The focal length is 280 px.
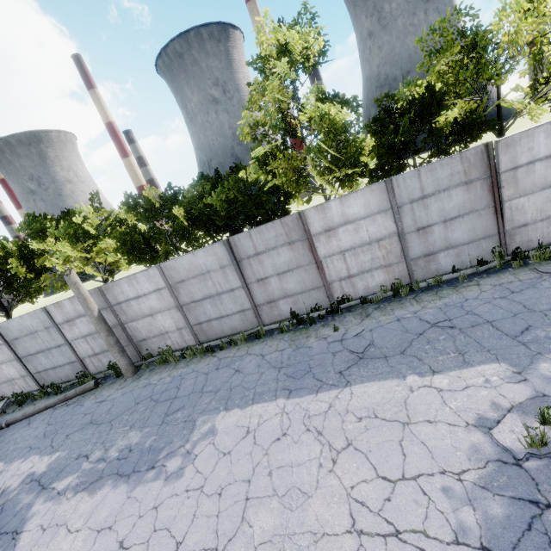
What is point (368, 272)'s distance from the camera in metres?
9.81

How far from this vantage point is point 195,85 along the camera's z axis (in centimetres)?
6738

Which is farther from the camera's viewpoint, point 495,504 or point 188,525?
point 188,525

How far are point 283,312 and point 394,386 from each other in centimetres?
534

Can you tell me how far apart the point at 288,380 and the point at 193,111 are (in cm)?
7995

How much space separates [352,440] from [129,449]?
5.83 metres

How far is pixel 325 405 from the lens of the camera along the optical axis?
6.20 m

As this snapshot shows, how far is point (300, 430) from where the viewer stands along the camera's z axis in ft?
19.1

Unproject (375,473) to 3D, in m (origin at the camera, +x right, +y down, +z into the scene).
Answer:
(1.64, 3.24, 4.50)

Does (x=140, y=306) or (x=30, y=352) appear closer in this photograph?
(x=140, y=306)

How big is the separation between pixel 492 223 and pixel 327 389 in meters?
7.51

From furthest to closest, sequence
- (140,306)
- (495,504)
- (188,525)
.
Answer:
(140,306) → (188,525) → (495,504)

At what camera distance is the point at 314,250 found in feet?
32.1

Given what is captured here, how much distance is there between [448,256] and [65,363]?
54.7 ft

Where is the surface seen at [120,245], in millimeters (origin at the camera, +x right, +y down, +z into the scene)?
(-7139, -1372, 12727)

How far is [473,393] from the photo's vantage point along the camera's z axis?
516 centimetres

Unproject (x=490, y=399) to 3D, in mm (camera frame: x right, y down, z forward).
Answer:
(3856, 2218, 4945)

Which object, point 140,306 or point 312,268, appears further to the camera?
point 140,306

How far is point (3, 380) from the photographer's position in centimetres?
1366

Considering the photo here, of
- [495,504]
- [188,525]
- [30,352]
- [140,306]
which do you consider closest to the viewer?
[495,504]

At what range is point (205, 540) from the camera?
4.52m

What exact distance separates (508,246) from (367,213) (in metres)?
4.66

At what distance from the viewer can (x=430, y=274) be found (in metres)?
9.56
